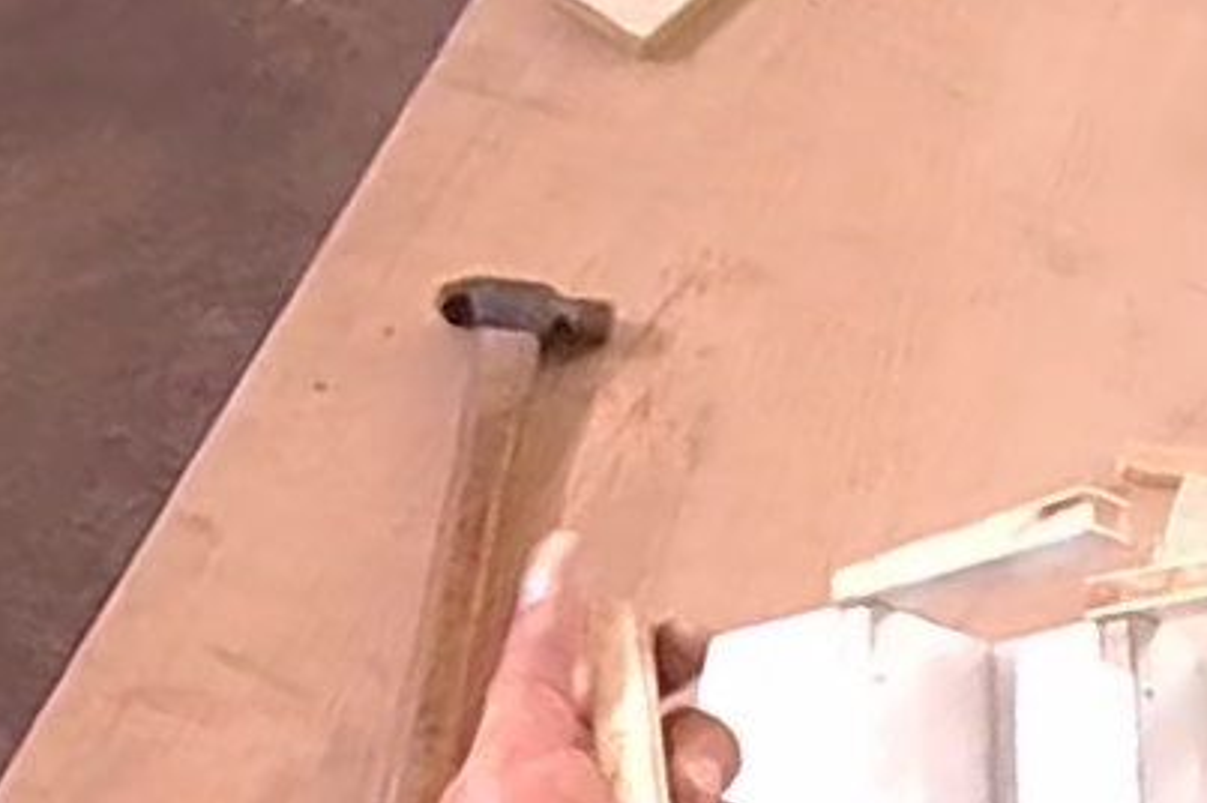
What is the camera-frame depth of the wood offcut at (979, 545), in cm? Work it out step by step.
Opposite edges: (830, 580), (1129, 509)
True size parallel to the image plane ≈ 12.8 cm
Size in the image = sqrt((1129 - 830)^2 + (580 - 509)^2) = 307 px
Focal length ≈ 1740 px
Distance from the camera = focal length * true size / size in the image = 1740 * 12.8 / 307 = 72.5 cm
